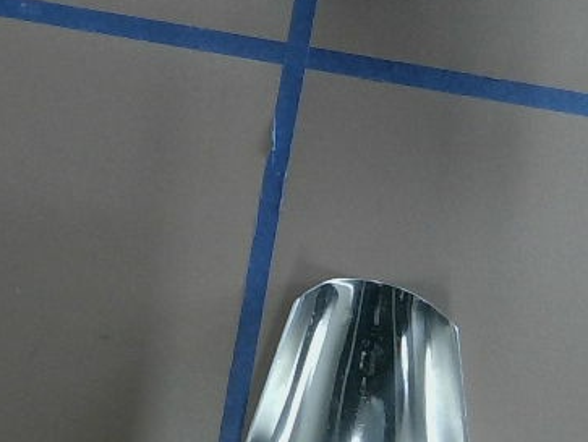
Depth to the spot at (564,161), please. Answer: roughly 347 mm
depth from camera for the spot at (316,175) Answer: roughly 340 mm
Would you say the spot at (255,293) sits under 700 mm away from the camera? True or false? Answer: true
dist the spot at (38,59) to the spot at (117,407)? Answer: roughly 160 mm
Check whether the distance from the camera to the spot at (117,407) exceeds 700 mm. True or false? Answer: false
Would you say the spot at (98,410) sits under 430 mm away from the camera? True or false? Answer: true
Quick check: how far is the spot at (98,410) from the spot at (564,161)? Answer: roughly 239 mm
